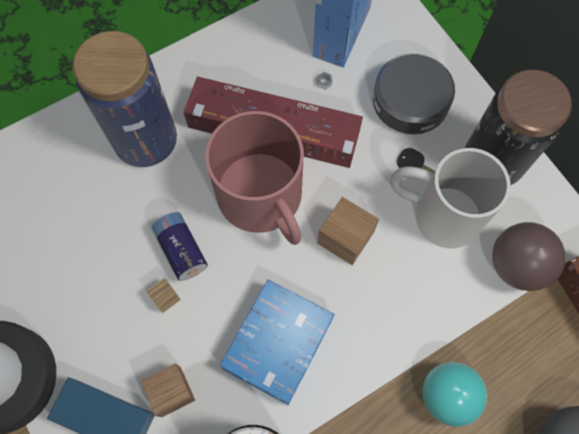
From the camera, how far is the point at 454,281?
0.65m

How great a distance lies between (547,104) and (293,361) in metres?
0.32

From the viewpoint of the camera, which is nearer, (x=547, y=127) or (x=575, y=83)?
(x=547, y=127)

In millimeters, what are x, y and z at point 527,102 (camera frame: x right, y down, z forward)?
(210, -101, 573)

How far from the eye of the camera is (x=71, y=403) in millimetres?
584

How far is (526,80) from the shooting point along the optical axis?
1.905ft

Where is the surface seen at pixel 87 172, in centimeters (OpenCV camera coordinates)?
(-21.6, -4.8, 69.3)

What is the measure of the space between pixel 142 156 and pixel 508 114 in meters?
0.36

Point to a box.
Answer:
[277, 342]

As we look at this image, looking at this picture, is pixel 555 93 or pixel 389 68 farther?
pixel 389 68

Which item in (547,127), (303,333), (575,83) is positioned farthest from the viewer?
(575,83)

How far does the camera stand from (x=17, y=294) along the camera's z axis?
2.126ft

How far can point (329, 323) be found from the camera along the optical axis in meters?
0.61

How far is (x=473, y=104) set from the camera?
2.362ft

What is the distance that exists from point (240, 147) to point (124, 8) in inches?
55.08

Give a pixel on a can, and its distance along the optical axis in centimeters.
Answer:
(413, 93), 68.5 centimeters

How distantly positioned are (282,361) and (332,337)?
6.2cm

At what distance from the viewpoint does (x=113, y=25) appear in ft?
6.13

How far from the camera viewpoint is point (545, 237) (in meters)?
0.60
